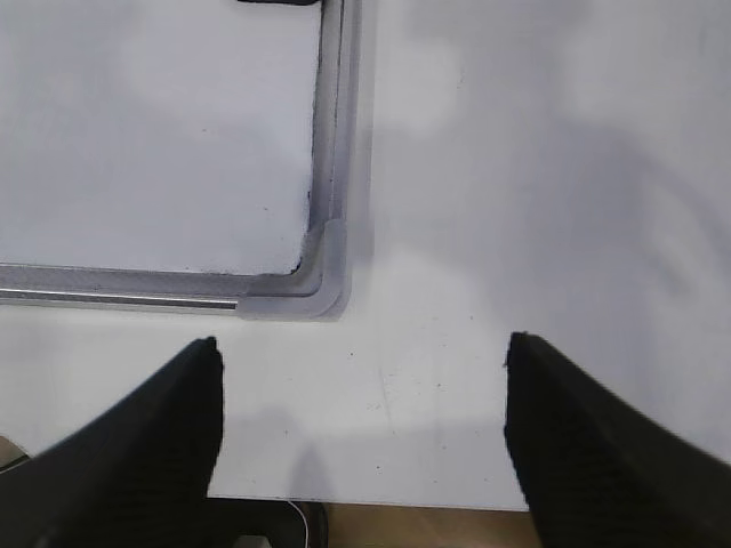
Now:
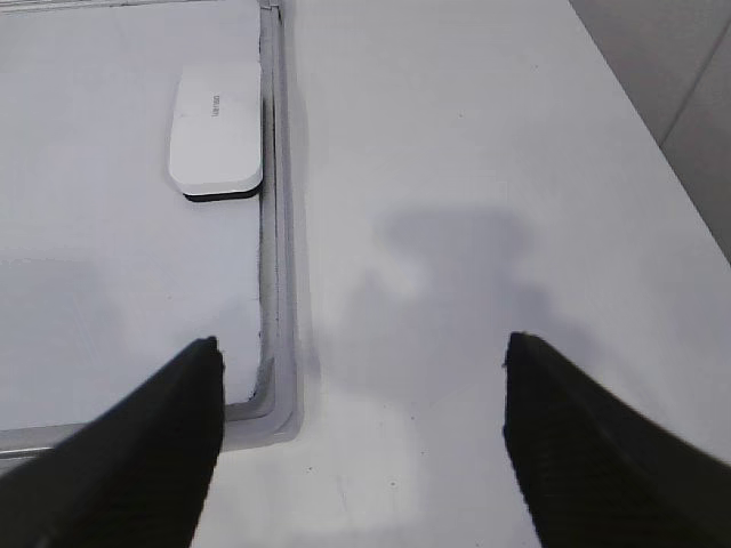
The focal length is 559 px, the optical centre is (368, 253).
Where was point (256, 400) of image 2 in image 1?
[299, 274]
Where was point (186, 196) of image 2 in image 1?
out of view
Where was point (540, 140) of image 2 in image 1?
out of view
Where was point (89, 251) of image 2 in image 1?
[110, 53]
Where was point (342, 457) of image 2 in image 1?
[387, 348]
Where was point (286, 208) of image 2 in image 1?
[354, 27]
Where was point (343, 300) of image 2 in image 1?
[410, 164]
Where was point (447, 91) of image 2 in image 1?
out of view
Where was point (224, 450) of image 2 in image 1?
[261, 321]
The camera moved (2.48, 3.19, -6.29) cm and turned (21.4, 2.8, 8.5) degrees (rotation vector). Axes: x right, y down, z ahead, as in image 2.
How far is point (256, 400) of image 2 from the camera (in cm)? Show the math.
In image 1: (299, 274)
Lens distortion: small
Without the rotation = (299, 274) rotated by (-21.4, -2.8, -8.5) degrees = (284, 511)
Parallax in y = 511 - 400 = 111 px
Pixels from centre = 511 - 253 = 258 px
Depth = (focal length × move down - pixels from centre × move ahead) / parallax = (559 × 3.19 - 258 × (-6.29)) / 111 = (1783.21 - (-1622.82)) / 111 = 3406.03 / 111 = 30.7 cm
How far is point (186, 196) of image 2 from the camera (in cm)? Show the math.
In image 1: out of view, so can't triangulate
Estimated depth ≈ 39.5 cm
